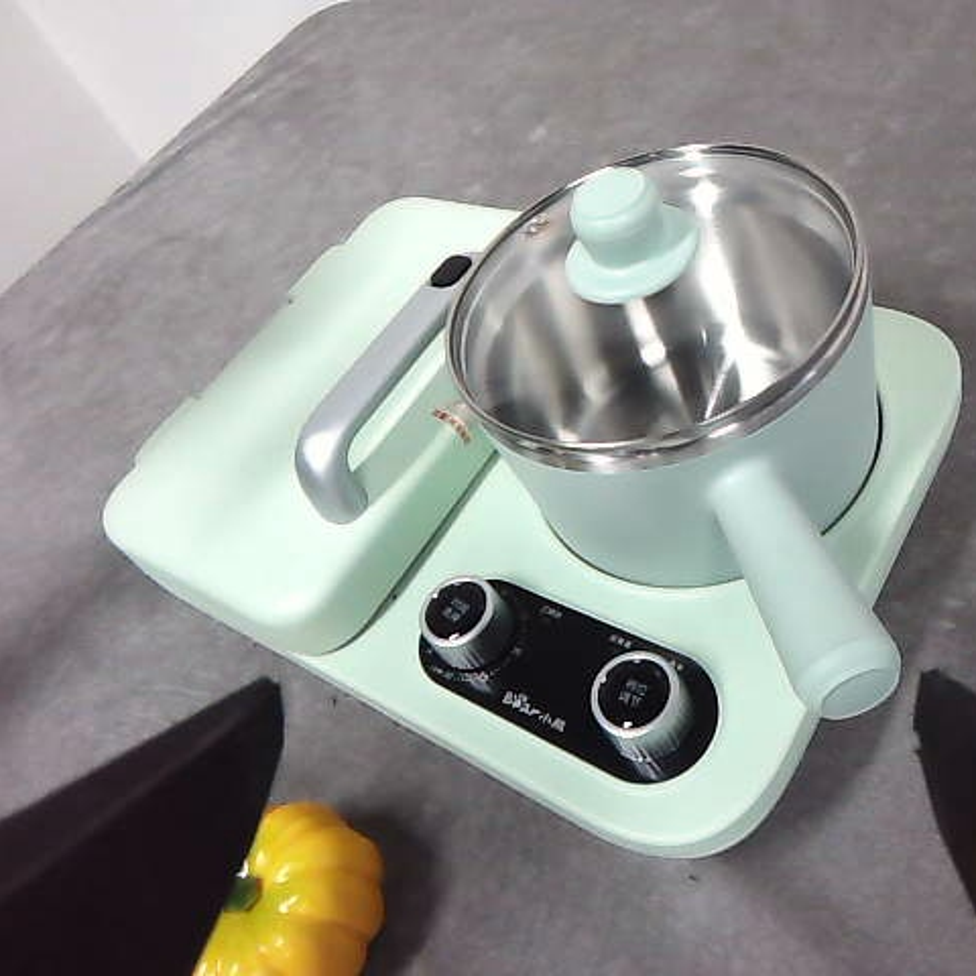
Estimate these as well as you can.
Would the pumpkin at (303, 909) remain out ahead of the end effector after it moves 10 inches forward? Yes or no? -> no
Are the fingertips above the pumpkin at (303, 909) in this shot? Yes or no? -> Yes.
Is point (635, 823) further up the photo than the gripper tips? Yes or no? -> No.
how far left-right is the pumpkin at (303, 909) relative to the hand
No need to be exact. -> About 11 centimeters to the left.
